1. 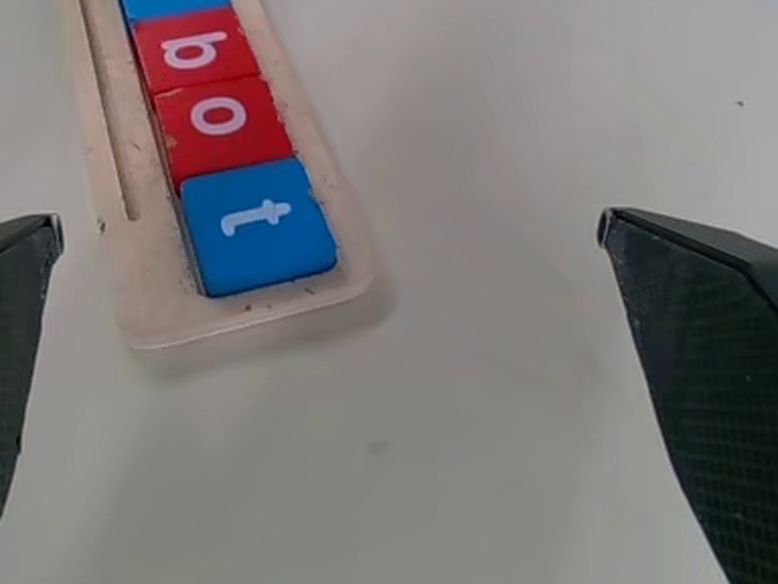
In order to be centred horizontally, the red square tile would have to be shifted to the right.
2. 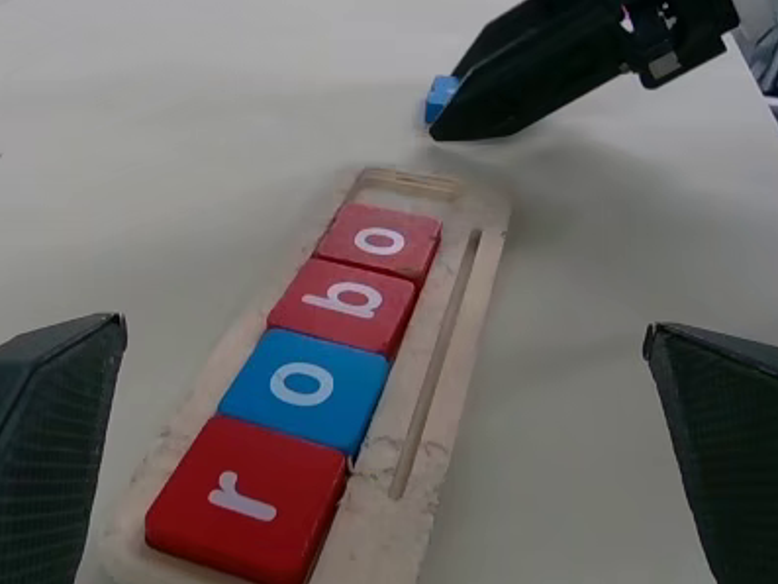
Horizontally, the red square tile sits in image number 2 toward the left.
